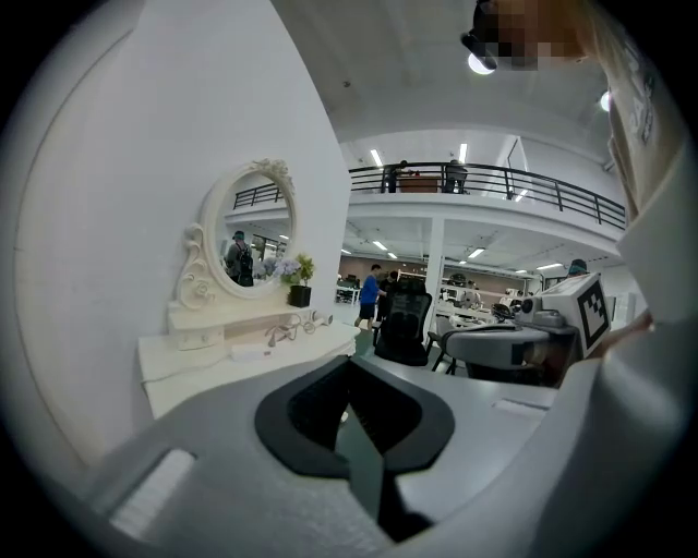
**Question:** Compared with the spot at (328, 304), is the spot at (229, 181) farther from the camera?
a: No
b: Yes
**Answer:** a: No

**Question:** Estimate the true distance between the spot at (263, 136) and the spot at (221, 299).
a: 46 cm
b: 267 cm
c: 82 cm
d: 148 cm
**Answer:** c: 82 cm

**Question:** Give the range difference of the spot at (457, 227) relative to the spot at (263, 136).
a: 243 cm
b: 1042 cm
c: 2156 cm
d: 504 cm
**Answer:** a: 243 cm

